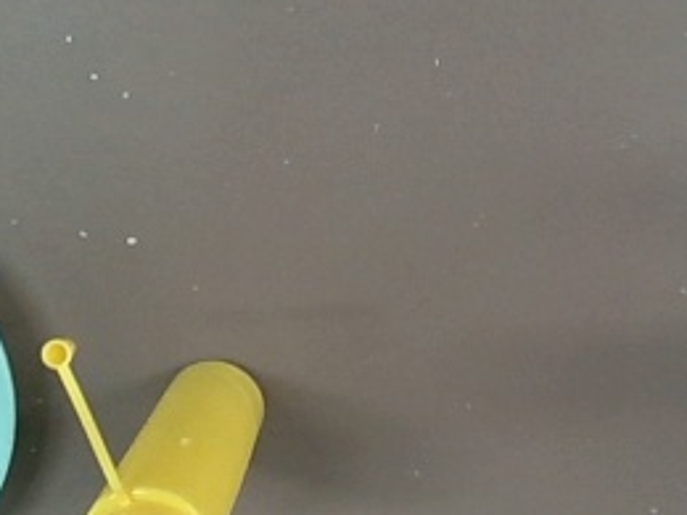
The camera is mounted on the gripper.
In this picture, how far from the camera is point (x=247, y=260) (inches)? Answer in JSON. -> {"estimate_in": 19.1}
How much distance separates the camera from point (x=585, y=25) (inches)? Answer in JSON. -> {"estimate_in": 17.7}
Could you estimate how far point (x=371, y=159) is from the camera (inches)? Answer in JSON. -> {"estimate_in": 18.5}
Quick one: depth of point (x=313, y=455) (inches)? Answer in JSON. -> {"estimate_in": 19.9}
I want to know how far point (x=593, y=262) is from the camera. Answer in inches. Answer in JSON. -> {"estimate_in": 18.7}
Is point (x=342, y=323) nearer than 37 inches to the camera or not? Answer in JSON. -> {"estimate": true}
